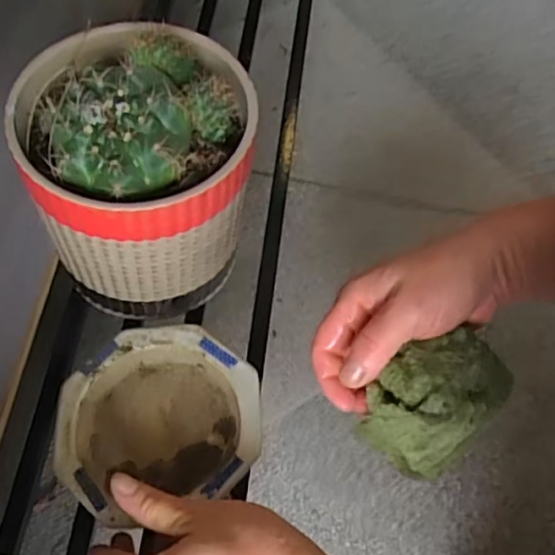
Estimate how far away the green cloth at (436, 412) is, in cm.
32.3
